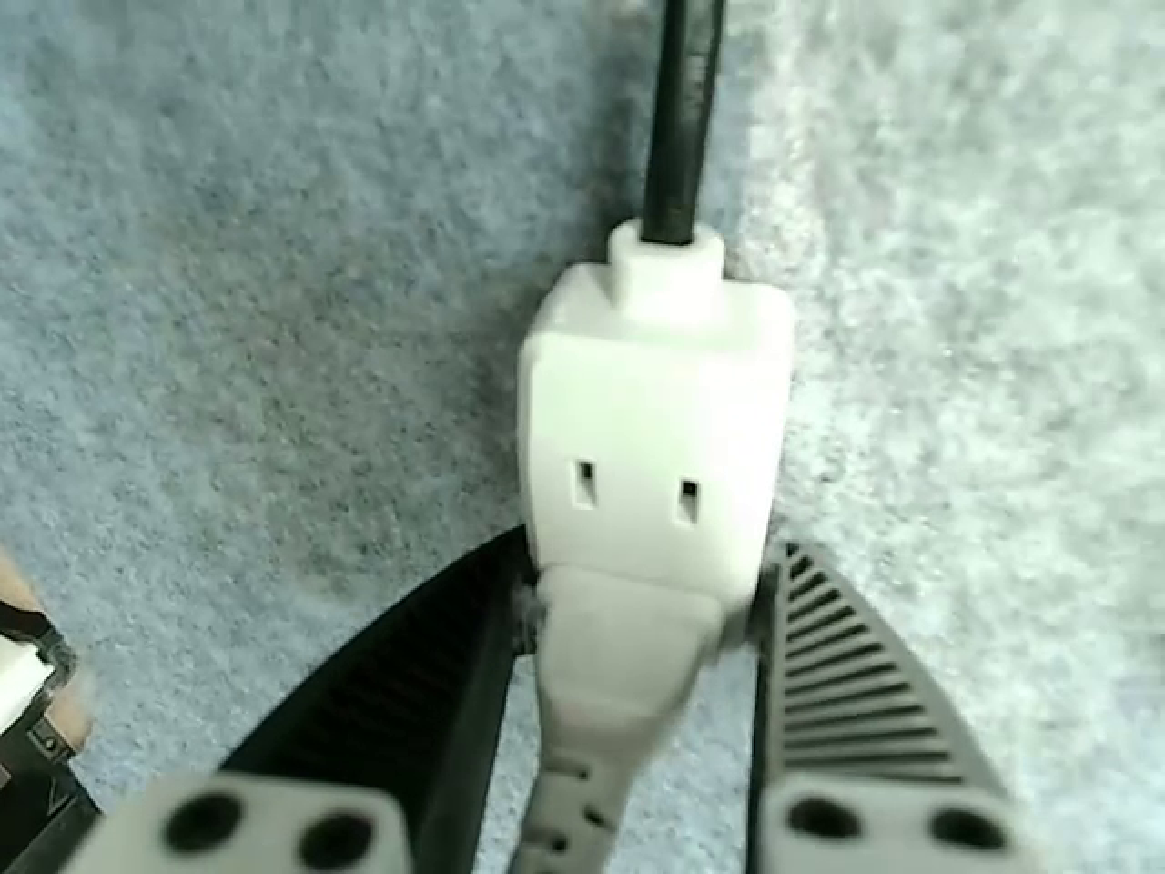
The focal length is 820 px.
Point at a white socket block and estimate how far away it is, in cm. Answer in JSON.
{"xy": [658, 363], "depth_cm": 9.7}
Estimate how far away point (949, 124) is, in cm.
9.4
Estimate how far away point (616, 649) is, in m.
0.11
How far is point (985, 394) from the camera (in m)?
0.11
